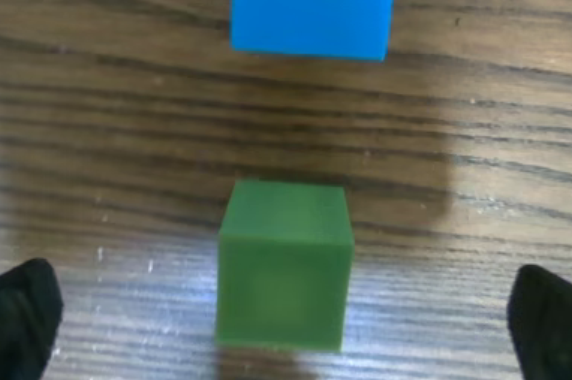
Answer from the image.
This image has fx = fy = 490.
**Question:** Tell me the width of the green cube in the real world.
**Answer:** about 2.5 cm

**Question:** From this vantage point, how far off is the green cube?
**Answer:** about 9.5 cm

